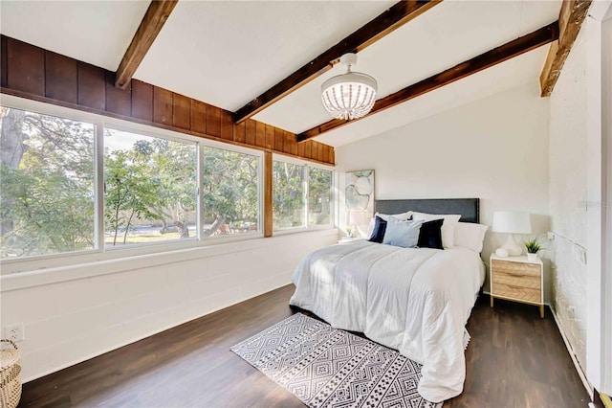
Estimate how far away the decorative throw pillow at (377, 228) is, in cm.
362.3
